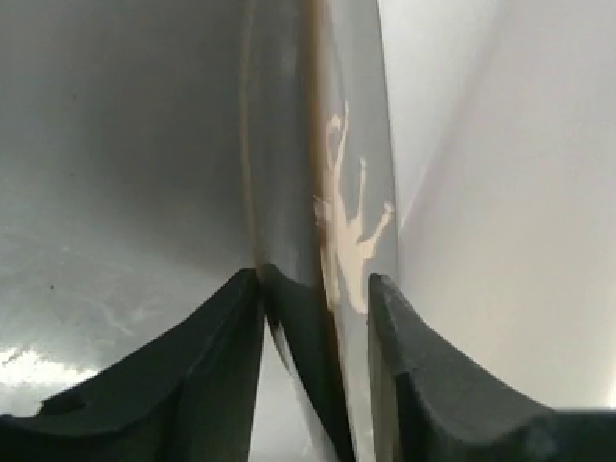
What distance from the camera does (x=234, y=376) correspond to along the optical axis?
10.4 centimetres

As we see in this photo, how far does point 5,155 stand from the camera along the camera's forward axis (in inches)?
7.38

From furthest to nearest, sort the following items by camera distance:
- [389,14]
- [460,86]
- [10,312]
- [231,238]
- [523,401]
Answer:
[460,86]
[389,14]
[231,238]
[10,312]
[523,401]

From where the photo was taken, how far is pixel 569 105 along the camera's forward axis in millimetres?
289

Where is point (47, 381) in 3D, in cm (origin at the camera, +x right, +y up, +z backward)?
(-8.8, -5.1, -21.6)

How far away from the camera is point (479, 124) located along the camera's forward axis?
0.32 m

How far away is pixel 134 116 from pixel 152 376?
142mm

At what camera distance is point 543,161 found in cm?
29.0

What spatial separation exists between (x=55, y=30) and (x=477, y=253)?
0.21 metres

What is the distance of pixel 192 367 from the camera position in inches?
3.48

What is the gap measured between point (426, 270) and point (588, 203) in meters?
0.09

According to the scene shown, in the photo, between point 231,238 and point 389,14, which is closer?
point 231,238

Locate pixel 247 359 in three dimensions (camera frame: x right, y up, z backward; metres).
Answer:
(-0.011, -0.024, -0.117)

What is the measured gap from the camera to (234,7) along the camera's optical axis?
0.720 feet

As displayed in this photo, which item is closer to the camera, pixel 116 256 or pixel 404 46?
pixel 116 256

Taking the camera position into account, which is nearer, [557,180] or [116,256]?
[116,256]

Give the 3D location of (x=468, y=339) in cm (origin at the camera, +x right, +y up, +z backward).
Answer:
(7.8, -5.2, -29.4)

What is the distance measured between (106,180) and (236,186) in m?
0.05

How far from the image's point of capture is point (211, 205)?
238 mm

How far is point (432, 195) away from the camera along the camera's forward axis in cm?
31.4

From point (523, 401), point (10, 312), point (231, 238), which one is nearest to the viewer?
point (523, 401)

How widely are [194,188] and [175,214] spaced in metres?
0.01

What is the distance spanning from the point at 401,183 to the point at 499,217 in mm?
52
